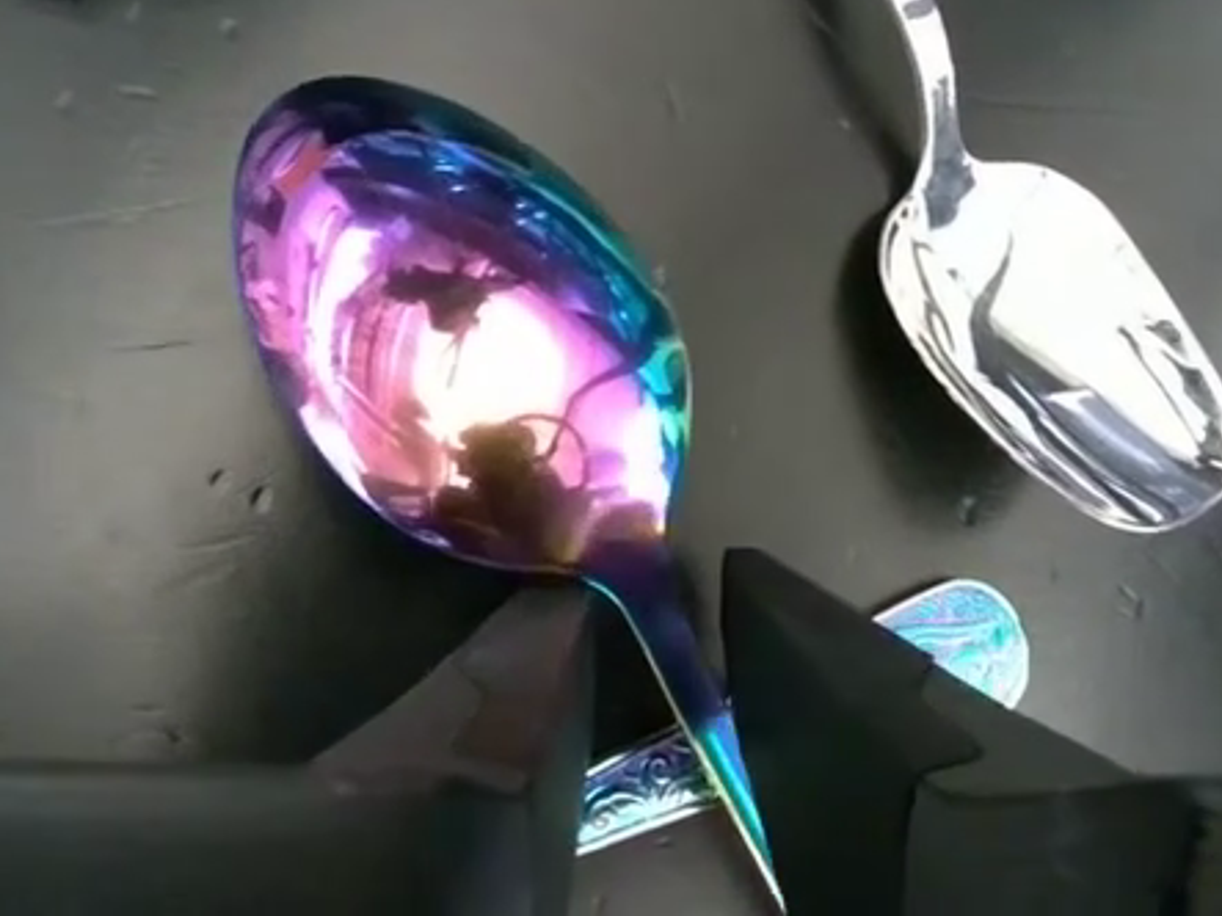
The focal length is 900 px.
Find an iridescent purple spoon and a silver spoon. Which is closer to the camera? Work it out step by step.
Iridescent purple spoon: pixel (467, 337), depth ≈ 8.7 cm
Silver spoon: pixel (1060, 362), depth ≈ 11.3 cm
Depths: 8.7 < 11.3
Closer: iridescent purple spoon
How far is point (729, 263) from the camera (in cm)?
12.1
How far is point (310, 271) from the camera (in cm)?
8.8
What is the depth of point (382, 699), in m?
0.10
